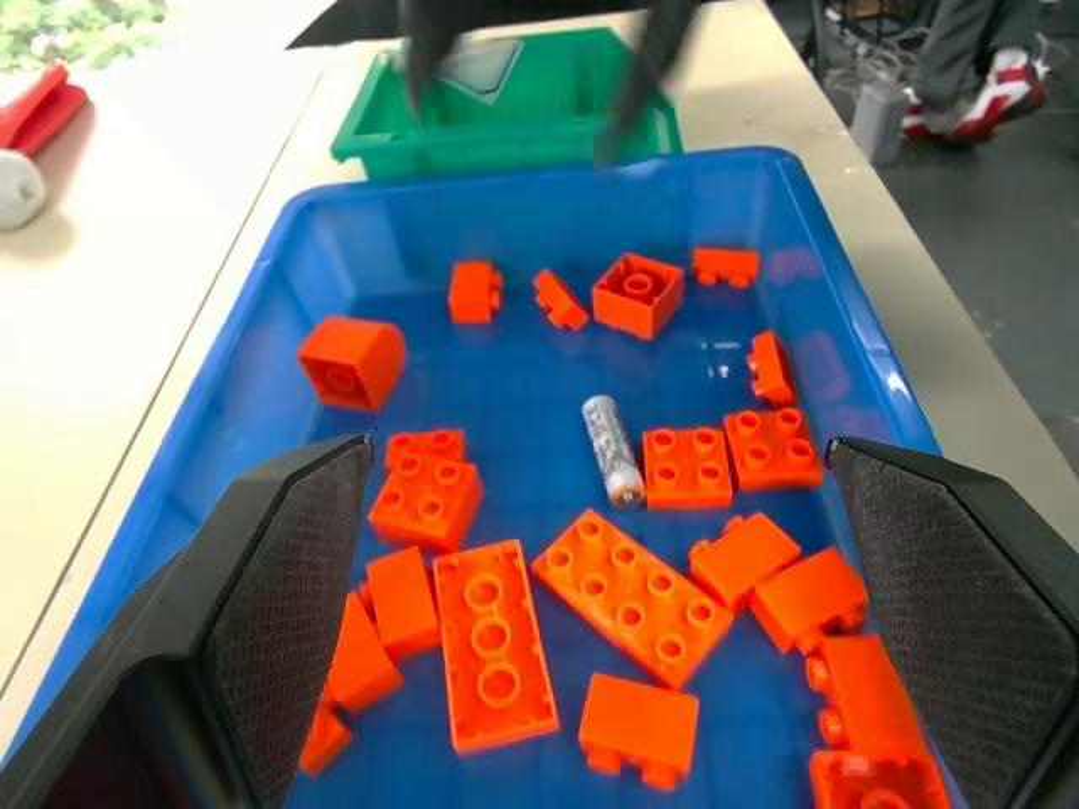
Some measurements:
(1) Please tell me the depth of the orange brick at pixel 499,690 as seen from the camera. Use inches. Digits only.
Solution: 7.5
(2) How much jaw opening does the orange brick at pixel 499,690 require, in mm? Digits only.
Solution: 29
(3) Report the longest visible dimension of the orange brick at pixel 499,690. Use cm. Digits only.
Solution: 6.0
